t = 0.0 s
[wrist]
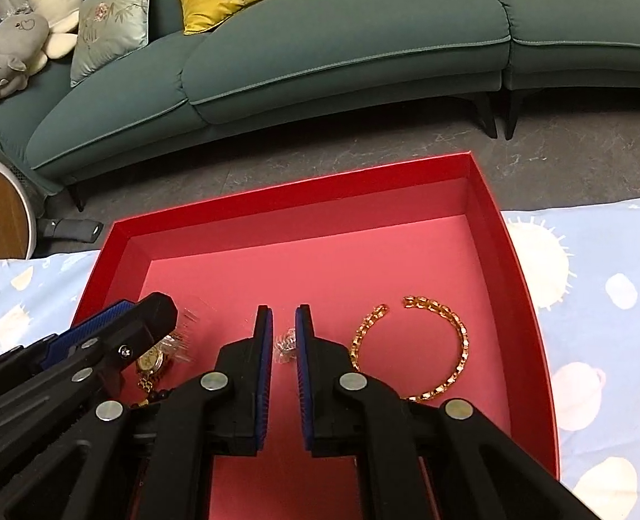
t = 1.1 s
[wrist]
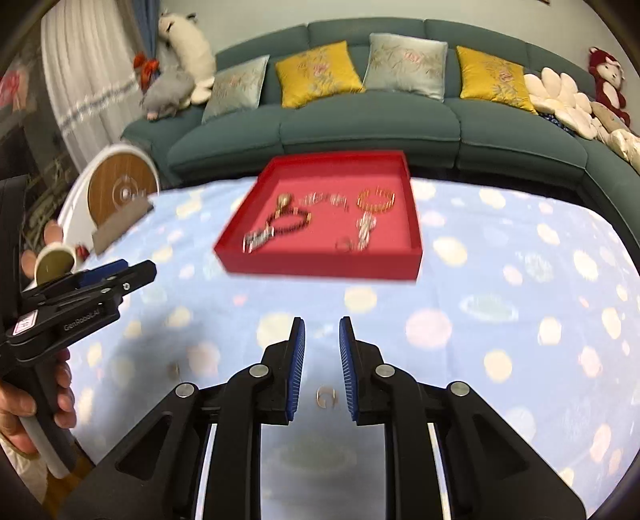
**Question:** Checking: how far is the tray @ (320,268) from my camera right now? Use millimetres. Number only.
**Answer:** 267

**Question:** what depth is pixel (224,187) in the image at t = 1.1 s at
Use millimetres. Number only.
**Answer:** 497

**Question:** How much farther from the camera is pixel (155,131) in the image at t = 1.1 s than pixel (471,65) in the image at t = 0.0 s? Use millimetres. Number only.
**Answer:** 453

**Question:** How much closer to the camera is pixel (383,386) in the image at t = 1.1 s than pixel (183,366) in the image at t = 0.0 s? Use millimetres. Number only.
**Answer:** 122

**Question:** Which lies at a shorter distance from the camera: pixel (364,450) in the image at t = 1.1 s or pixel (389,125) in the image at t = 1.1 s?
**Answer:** pixel (364,450) in the image at t = 1.1 s

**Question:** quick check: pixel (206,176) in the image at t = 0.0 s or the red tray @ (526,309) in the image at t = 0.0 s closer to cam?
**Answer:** red tray @ (526,309) in the image at t = 0.0 s

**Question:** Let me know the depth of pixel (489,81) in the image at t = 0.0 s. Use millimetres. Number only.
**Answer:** 611

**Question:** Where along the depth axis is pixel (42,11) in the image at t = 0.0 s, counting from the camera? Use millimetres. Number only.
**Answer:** 845

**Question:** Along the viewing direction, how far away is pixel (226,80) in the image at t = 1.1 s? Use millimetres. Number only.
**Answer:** 1113

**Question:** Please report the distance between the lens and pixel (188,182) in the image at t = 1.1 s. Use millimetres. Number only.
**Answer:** 1229

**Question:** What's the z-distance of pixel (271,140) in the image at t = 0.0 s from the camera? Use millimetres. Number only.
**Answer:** 1001

